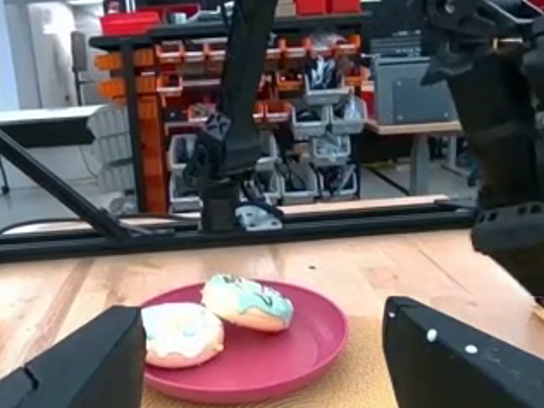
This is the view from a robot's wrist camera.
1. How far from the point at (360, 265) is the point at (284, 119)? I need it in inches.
59.5 inches
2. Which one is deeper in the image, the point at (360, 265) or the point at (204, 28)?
the point at (204, 28)
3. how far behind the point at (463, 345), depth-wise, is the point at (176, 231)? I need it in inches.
26.5 inches
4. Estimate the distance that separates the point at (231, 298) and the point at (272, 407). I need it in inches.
4.0 inches
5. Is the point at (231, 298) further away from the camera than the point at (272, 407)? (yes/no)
yes
